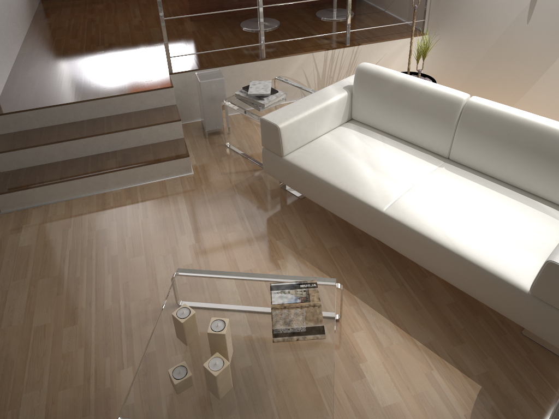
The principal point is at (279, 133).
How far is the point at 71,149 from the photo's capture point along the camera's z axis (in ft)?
10.5

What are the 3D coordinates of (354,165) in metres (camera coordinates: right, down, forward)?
(0.41, 0.18, 2.61)

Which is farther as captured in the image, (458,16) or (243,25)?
(243,25)

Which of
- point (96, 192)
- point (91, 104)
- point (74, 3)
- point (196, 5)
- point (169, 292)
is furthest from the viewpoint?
point (74, 3)

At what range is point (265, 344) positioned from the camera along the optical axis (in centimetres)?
185

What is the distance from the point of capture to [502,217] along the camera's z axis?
2.20 meters

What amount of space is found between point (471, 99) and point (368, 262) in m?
1.02

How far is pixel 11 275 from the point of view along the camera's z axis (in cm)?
255

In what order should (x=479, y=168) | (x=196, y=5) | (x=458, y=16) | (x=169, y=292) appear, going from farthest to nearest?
1. (x=196, y=5)
2. (x=458, y=16)
3. (x=479, y=168)
4. (x=169, y=292)

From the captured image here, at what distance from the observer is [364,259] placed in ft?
8.37

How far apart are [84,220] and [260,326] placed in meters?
1.51

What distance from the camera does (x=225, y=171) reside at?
131 inches

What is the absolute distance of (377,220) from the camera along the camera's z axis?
234 cm

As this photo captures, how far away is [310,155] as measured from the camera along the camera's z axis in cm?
274

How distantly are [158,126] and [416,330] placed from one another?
2.10m

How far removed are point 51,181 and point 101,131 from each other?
454 mm

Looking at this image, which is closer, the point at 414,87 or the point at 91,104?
the point at 414,87

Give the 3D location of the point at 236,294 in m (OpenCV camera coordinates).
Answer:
(-0.19, 0.70, 2.07)

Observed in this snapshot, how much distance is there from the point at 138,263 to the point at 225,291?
734mm

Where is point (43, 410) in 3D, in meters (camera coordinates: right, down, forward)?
(-0.94, 1.11, 1.91)

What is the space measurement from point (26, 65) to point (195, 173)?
1849 mm

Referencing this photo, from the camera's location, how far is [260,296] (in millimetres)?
2052

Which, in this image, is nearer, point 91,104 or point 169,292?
point 169,292
